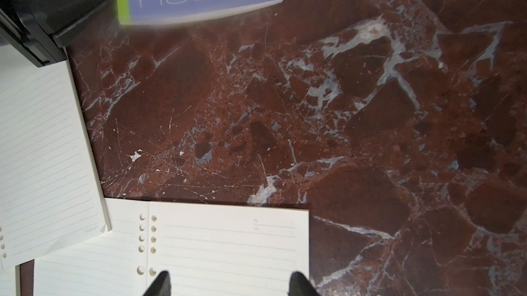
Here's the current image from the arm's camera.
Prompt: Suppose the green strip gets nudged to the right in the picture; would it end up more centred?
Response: yes

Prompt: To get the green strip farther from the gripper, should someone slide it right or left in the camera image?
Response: left

